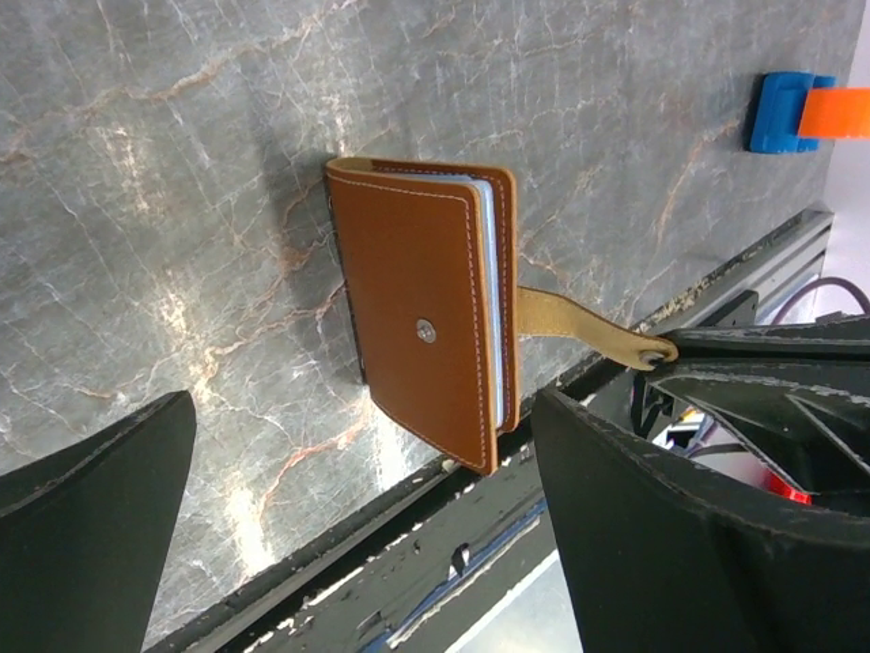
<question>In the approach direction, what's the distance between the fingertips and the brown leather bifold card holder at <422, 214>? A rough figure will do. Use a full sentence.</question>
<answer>The forward distance from the fingertips along the gripper's axis to the brown leather bifold card holder at <422, 214> is 6cm.</answer>
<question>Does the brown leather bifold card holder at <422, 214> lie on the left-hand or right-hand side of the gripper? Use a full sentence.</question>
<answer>The side of the gripper that the brown leather bifold card holder at <422, 214> is on is the right.</answer>
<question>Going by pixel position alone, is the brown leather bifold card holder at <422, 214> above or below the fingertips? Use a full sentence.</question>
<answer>The brown leather bifold card holder at <422, 214> appears above the fingertips in the photo.</answer>
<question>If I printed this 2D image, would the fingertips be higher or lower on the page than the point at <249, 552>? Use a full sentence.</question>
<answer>The fingertips are higher in the 2D image.</answer>
